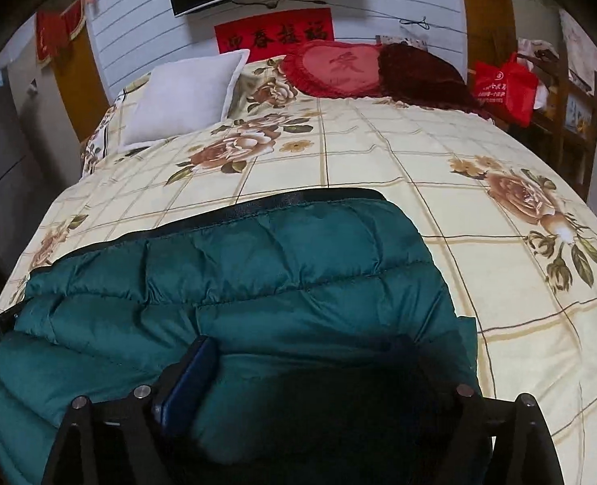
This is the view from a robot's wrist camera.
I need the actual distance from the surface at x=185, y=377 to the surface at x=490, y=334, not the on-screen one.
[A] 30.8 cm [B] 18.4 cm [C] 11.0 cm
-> B
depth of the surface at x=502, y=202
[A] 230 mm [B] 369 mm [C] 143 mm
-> A
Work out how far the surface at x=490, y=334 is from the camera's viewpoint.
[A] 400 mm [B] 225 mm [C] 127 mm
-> C
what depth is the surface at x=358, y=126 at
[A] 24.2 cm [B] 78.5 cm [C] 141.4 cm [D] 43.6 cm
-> D
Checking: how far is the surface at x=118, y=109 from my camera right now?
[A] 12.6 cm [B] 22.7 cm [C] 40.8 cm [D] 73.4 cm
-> D
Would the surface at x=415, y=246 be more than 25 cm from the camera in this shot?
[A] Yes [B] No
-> B
